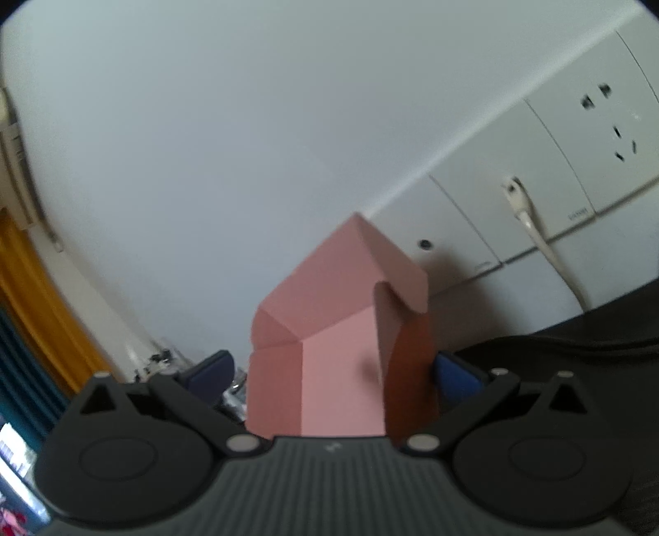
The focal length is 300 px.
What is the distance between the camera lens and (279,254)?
347 mm

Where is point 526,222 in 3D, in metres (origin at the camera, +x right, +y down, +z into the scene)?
(0.116, -0.035, 0.152)

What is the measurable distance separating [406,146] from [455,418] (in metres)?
0.185

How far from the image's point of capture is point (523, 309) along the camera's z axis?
22.7cm

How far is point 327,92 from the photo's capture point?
0.636ft

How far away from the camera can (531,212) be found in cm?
17.1

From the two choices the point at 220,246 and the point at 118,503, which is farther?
the point at 220,246

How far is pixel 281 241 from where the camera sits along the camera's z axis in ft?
1.079

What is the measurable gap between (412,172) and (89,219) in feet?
2.887

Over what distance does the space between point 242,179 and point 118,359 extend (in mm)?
1551

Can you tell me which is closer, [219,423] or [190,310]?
[219,423]

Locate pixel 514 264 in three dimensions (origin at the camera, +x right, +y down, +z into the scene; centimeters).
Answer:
(14.3, -1.3, 20.8)

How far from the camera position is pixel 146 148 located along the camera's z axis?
33.7 centimetres

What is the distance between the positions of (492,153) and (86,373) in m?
1.796

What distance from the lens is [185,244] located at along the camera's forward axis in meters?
0.448

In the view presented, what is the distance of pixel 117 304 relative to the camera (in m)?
1.152

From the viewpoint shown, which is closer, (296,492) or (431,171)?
(296,492)

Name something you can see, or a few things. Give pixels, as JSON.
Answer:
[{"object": "upright lid", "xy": [342, 297]}]
